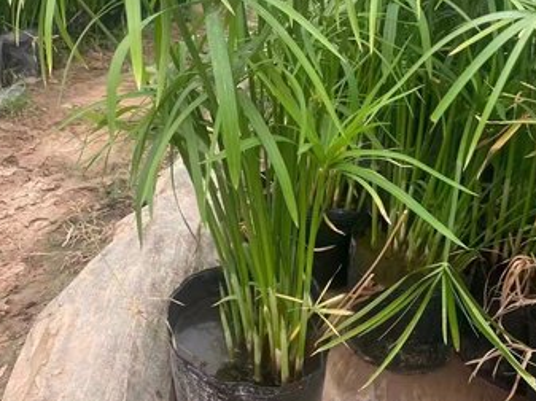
<question>Does the green leaf at [225, 93] fit in 5 cm of space side to side?</question>
<answer>Yes.</answer>
<question>Looking at this photo, what's the depth of the pot with plant at [255, 226] (cm)? Digits only.</question>
<answer>124.9</answer>
<question>length the green leaf at [225, 93] please
Use cm. Digits only.</question>
<answer>17.9</answer>
